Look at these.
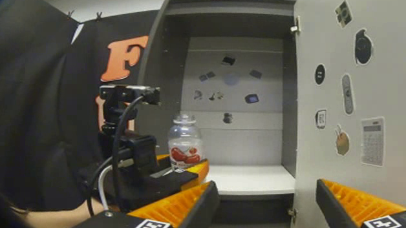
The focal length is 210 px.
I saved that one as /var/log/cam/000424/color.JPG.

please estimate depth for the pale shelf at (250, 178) 57.3 cm
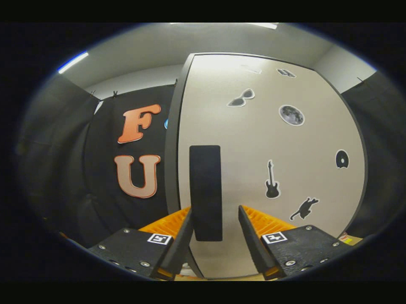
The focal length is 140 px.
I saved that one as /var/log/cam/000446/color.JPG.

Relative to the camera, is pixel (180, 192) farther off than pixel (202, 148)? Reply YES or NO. YES
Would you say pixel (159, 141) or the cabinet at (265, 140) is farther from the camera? pixel (159, 141)
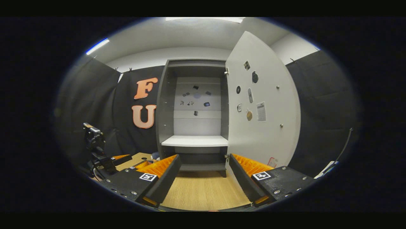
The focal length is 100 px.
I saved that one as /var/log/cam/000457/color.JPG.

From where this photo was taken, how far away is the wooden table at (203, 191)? 39.5 cm
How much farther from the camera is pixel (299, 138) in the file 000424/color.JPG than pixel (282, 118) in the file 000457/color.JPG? 25.3 cm
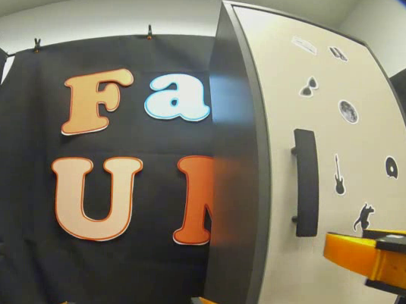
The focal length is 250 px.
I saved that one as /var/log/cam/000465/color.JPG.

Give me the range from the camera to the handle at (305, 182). 27.5 cm
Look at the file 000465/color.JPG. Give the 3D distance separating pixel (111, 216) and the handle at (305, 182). 61.8 cm
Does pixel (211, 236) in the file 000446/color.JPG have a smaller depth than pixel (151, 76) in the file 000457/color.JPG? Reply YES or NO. YES
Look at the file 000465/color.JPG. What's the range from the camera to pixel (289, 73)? 37.1 cm
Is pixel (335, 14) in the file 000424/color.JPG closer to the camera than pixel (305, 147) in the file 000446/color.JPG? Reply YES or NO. NO
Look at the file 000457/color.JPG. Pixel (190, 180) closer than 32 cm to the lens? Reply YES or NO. NO
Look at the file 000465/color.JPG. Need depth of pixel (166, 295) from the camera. 63.9 cm
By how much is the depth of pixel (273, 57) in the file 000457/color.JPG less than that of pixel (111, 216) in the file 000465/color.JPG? 55.4 cm
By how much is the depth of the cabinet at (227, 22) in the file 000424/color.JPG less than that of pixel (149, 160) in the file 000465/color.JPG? 17.5 cm
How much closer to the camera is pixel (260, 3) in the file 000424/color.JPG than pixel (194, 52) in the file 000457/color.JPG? 111.7 cm
